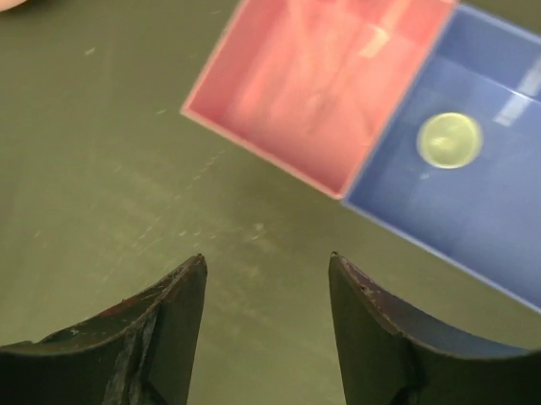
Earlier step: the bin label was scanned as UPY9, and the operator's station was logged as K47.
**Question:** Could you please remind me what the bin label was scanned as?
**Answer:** UPY9

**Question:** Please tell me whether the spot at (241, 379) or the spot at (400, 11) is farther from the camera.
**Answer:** spot at (241, 379)

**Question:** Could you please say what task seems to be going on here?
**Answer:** The gripper seems to be moving a small round object into or out of a bin.

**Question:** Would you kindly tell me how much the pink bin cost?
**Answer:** I can't tell the price from the photo.

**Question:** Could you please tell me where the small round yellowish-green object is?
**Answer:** Inside the blue bin.

